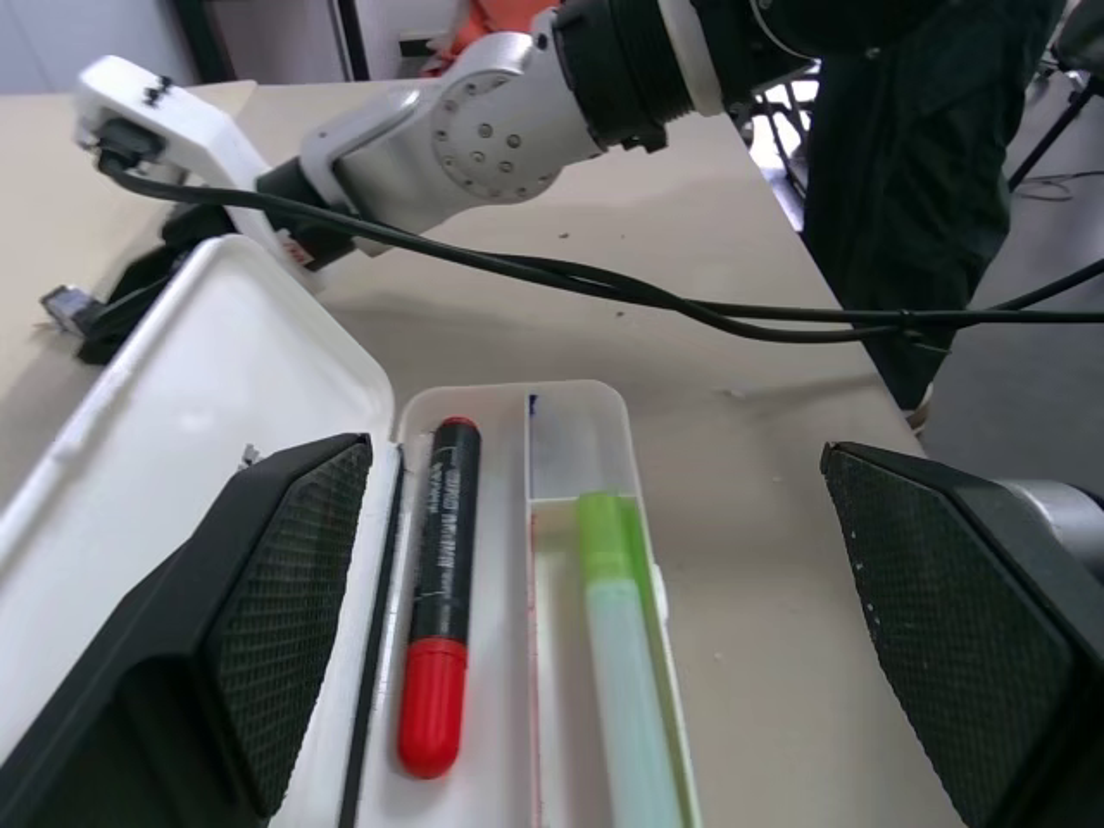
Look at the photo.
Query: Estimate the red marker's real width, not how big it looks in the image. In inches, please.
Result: 0.7
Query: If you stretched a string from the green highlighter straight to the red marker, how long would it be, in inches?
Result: 2.0
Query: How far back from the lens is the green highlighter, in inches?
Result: 7.1
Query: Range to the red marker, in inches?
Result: 7.6
